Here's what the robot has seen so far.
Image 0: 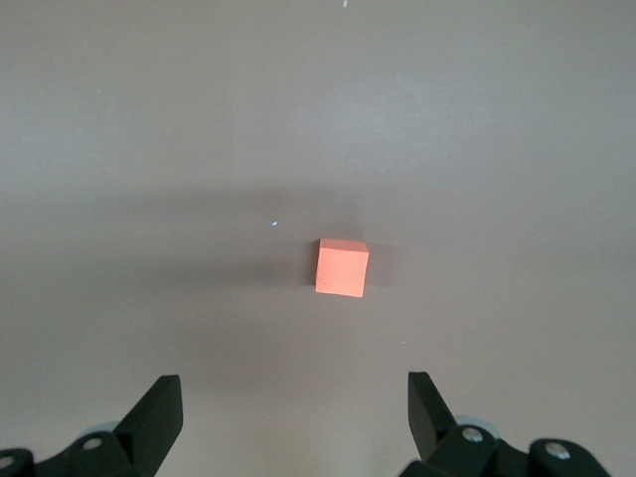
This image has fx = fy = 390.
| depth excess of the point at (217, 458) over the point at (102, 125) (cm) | 12 |
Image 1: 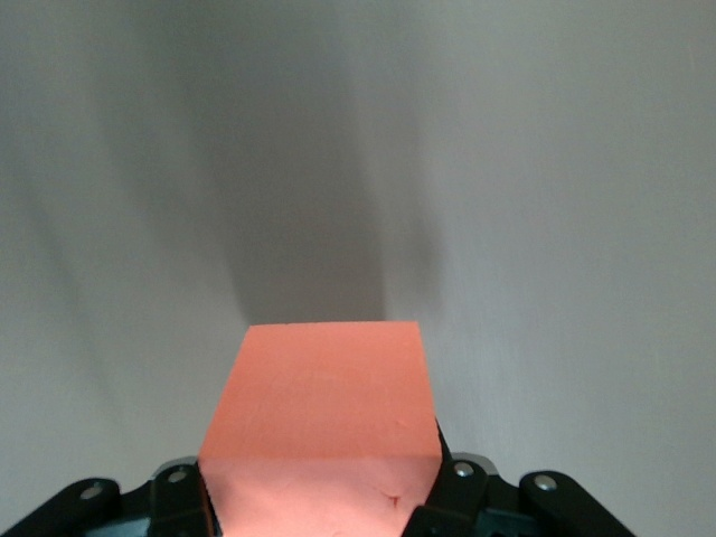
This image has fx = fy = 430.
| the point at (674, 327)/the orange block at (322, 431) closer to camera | orange block at (322, 431) |
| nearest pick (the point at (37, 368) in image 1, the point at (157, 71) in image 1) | point at (157, 71) in image 1 |
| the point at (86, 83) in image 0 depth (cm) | 51 |
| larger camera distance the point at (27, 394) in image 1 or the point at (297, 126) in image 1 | point at (27, 394) in image 1 |
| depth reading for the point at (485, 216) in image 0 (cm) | 54 |
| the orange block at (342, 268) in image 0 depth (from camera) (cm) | 50 |
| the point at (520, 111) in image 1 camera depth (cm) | 20 |
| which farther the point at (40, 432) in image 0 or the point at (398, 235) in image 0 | point at (40, 432) in image 0 |
